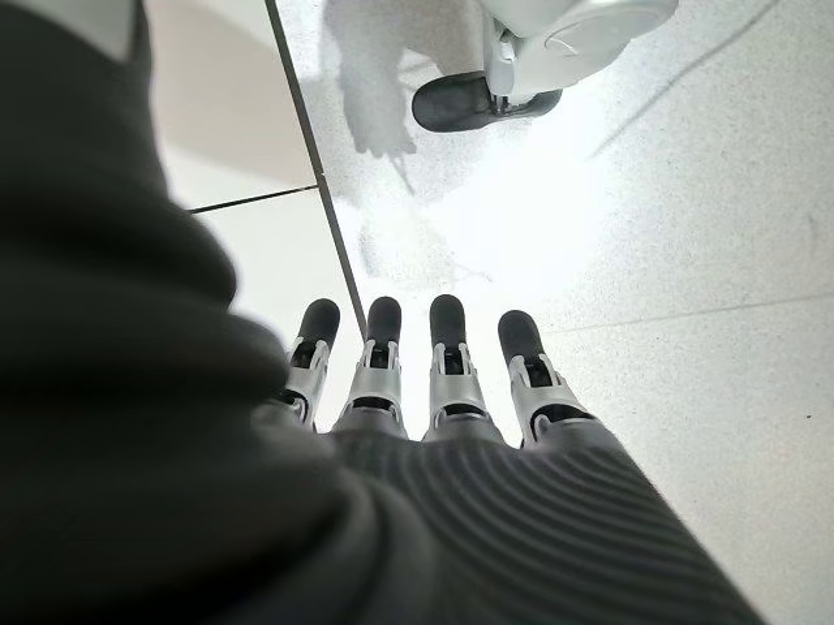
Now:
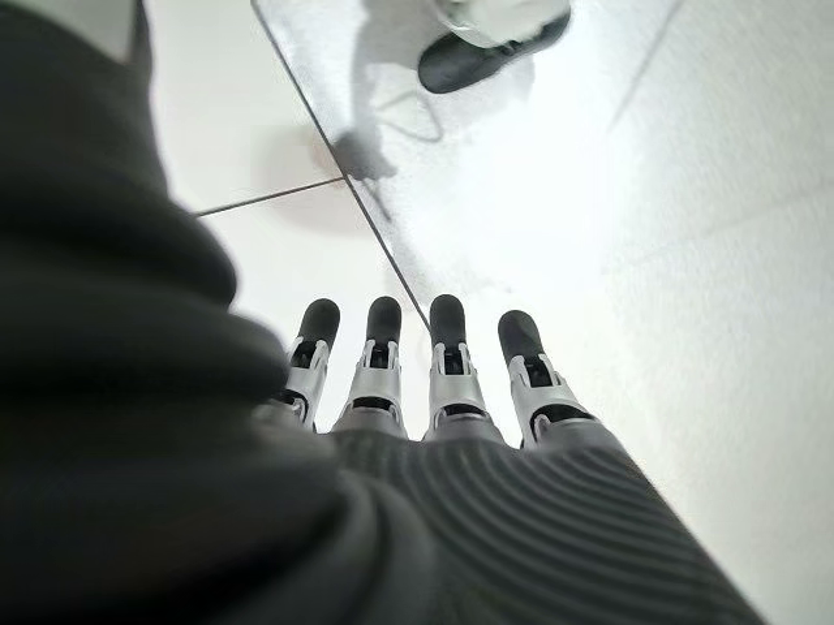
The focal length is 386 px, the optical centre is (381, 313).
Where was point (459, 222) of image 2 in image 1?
[420, 253]
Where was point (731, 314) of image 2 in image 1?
[632, 396]
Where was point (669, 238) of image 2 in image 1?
[596, 318]
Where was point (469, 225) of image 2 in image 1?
[428, 259]
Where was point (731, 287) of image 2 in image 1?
[638, 373]
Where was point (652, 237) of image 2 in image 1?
[582, 313]
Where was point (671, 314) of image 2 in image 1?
[582, 383]
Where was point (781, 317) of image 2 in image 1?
[673, 409]
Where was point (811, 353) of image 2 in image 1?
[691, 447]
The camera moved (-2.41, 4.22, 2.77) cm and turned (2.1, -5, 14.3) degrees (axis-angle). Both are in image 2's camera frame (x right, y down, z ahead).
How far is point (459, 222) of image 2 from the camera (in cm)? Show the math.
In image 1: (420, 253)
Lens distortion: small
Without the rotation = (420, 253) rotated by (-2.1, 5, -14.3) degrees = (439, 255)
Shift in y = 255 - 222 = 33 px
Pixels from centre = 255 - 313 = -58 px
Depth = (focal length × move down - pixels from centre × move ahead) / shift = (386 × 4.22 - (-58) × 2.77) / 33 = (1628.92 - (-160.66)) / 33 = 1789.58 / 33 = 54.2 cm
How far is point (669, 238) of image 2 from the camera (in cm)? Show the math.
In image 1: (596, 318)
Lens distortion: small
Without the rotation = (596, 318) rotated by (-2.1, 5, -14.3) degrees = (638, 272)
Shift in y = 272 - 238 = 34 px
Pixels from centre = 272 - 313 = -41 px
Depth = (focal length × move down - pixels from centre × move ahead) / shift = (386 × 4.22 - (-41) × 2.77) / 34 = (1628.92 - (-113.57)) / 34 = 1742.49 / 34 = 51.2 cm
